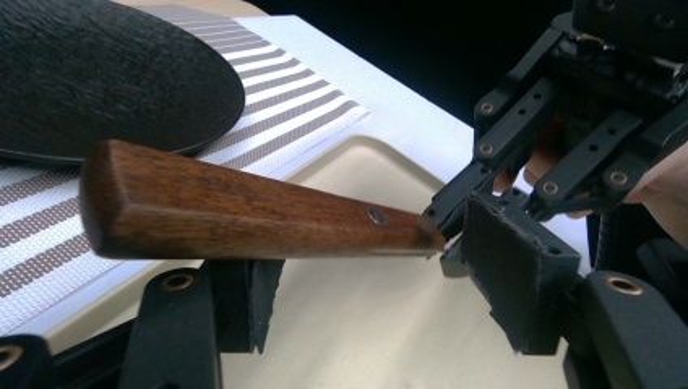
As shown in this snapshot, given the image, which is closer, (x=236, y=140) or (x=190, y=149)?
(x=190, y=149)

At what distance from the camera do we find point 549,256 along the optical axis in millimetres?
68

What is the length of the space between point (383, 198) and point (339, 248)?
0.721ft

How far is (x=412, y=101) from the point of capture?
49.3 centimetres

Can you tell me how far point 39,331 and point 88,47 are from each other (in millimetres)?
223

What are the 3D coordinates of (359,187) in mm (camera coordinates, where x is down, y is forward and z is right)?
(-6, 292, 13)

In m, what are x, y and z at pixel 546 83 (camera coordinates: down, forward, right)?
(-0.050, 0.158, 0.091)

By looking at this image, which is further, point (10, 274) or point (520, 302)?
point (10, 274)

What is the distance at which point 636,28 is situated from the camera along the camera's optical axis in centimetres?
13.2

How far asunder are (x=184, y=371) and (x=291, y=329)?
0.140 meters

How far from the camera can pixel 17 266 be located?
0.499 ft

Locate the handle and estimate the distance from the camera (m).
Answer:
[245,213], 0.062 m

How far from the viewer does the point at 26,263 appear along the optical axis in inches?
6.07

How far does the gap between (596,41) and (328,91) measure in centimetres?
29.2

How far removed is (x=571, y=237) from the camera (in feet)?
1.165

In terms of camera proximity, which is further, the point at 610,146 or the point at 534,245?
the point at 610,146

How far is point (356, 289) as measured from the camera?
0.704ft

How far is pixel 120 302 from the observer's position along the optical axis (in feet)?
0.494
